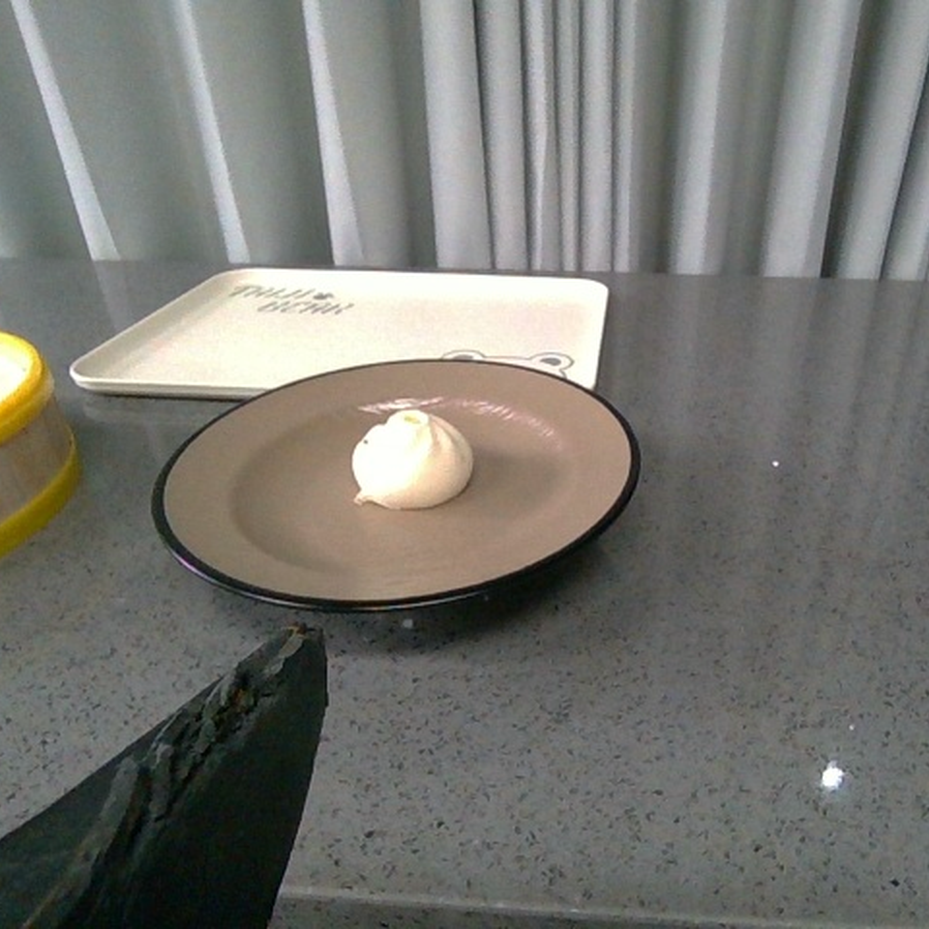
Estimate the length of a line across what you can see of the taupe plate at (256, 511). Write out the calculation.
Real size: about 21.6 cm
Edge pixels: (153, 512), (638, 458)
Size in the image = sqrt((638 - 153)^2 + (512 - 458)^2) = 488 px
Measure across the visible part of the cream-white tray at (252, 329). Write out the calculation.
Real size: about 38.3 cm
Edge pixels: (120, 333), (600, 333)
Size in the image = 600 - 120 = 480 px
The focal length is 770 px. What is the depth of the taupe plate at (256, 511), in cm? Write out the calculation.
Depth = focal length * real size / size in the image = 770 * 21.6 / 488 = 34.1 cm
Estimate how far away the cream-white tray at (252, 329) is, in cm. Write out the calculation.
Depth = focal length * real size / size in the image = 770 * 38.3 / 480 = 61.4 cm
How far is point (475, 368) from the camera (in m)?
0.465
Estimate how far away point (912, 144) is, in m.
0.726
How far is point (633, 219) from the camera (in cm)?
77.4
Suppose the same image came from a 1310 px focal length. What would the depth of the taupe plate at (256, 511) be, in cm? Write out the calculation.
Depth = focal length * real size / size in the image = 1310 * 21.6 / 488 = 58.0 cm
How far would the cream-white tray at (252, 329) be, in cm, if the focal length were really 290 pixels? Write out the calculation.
Depth = focal length * real size / size in the image = 290 * 38.3 / 480 = 23.1 cm
